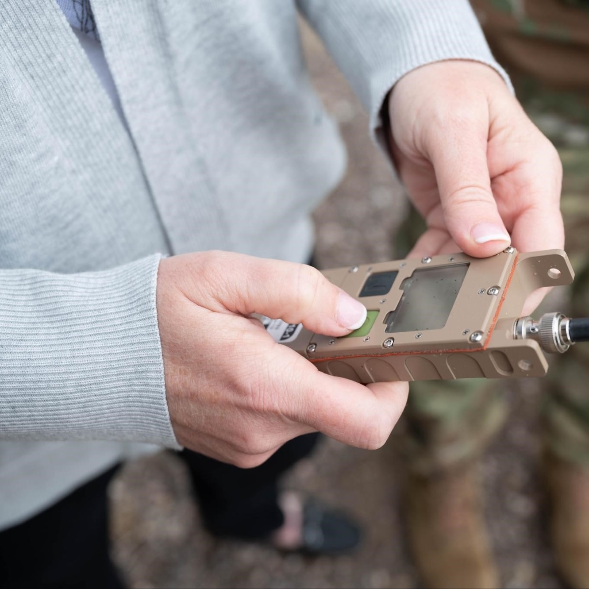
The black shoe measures 8.4 cm across.
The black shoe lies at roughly 116.8 cm from the camera.
